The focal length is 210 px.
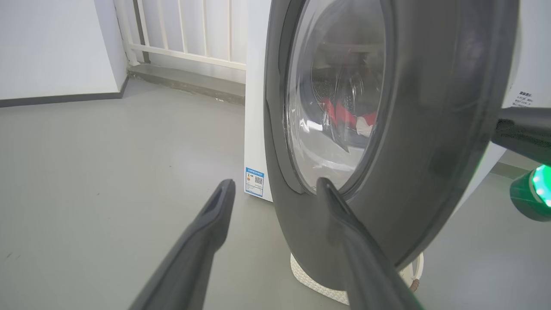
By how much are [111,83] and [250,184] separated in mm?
1227

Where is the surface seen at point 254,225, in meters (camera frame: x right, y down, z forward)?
(-0.062, 0.234, 0.651)

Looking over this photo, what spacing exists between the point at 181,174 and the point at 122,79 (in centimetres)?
103.9

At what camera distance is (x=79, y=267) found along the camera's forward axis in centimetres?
49.4

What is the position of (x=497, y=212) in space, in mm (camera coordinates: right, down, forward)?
(868, 239, 767)

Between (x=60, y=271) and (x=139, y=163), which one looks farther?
(x=139, y=163)

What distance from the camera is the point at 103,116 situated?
1106 mm

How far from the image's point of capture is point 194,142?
0.98 m

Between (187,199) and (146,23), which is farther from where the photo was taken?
(146,23)

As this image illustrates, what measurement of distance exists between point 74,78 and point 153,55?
1.646 ft

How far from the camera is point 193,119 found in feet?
3.81

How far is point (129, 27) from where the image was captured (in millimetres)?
1363

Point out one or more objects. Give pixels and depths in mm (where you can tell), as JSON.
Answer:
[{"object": "blue label", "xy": [254, 182], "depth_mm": 692}, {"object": "door", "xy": [431, 129]}]

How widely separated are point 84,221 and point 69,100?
3.555 feet

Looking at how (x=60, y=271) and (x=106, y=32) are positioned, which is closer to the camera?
(x=60, y=271)

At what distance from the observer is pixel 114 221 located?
611mm

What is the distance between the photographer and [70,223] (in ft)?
1.92

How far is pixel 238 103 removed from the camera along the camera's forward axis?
1323mm
